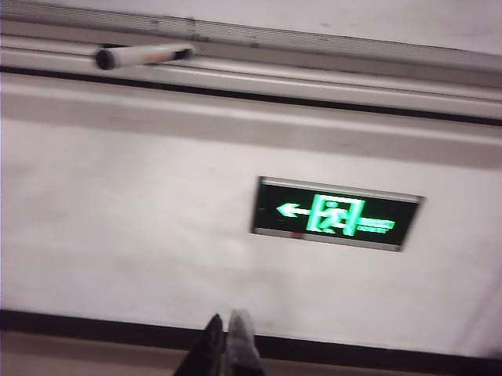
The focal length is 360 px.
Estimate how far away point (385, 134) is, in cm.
60.8
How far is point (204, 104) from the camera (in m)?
0.562
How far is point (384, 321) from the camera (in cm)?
99.1
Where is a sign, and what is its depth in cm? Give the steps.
Position in the image: (358, 226)
Edge pixels: (256, 204), (410, 223)
Size in the image = sqrt((410 - 256)**2 + (223 - 204)**2) = 155 px
Real size ~ 33.7 cm
Distance = focal length * real size / size in the image = 360 * 33.7 / 155 = 78.3 cm
